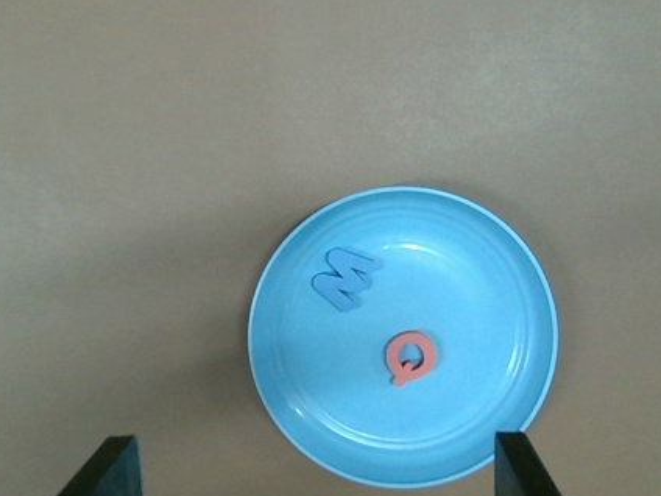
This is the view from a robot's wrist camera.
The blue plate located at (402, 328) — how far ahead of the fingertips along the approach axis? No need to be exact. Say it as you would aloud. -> twenty-four centimetres
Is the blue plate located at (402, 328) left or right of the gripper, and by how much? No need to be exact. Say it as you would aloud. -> right four centimetres
